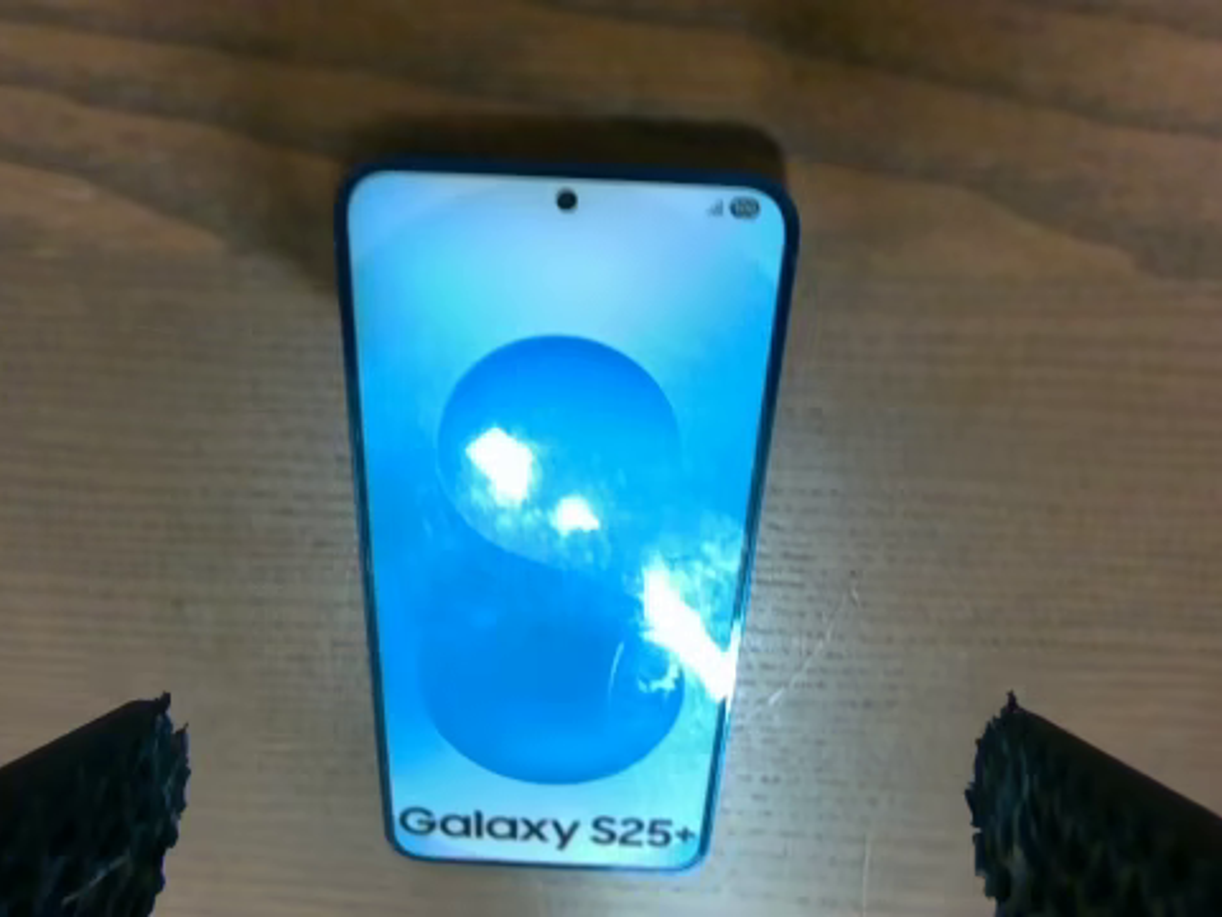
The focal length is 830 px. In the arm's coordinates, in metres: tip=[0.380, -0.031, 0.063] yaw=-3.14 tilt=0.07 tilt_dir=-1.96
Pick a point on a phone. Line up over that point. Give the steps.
Phone: pixel (563, 294)
Where the gripper would land: (571, 509)
Gap right in the picture ≈ -0.001 m
Gap up in the picture ≈ 0.040 m
Picture right, in the arm's axes = (cos(yaw), sin(yaw)) = (cos(-3.14), sin(-3.14)) = (-1.000, -0.002)
Picture up, in the arm's axes = (-sin(yaw), cos(yaw)) = (0.002, -1.000)
Move = gap right * picture right + gap up * picture up = -0.001 * (-1.000, -0.002) + 0.040 * (0.002, -1.000) = (0.001, -0.040) m
New position = tip + move = (0.380, -0.031) + (0.001, -0.040) = (0.381, -0.071) m
Distance to move = sqrt(0.001^2 + (-0.040)^2) = 0.040 m
Lined up already (within 0.02 m)? 0.040 >= 0.02, so no
